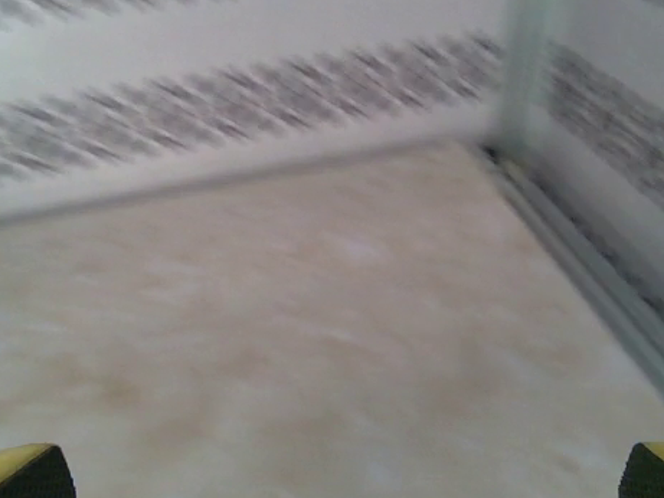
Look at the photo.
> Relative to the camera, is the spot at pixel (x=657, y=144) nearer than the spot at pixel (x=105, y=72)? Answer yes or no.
yes
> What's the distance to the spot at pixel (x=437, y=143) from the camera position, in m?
0.603
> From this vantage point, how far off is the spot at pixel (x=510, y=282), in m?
0.433
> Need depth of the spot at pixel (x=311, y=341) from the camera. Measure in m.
0.400
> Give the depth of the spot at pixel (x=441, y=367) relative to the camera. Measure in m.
0.376
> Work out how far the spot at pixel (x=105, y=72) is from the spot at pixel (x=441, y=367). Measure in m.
0.366
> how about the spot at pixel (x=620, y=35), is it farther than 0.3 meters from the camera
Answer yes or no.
yes
